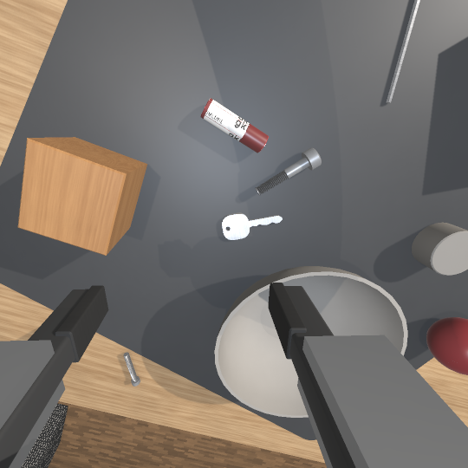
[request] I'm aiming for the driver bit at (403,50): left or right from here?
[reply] Right
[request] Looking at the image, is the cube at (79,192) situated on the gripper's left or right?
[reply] Left
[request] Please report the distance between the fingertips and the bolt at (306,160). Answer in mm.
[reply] Approx. 141 mm
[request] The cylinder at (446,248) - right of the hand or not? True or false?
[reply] True
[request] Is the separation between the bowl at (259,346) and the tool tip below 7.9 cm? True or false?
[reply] False
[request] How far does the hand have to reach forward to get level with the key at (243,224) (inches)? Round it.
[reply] Approx. 4 in
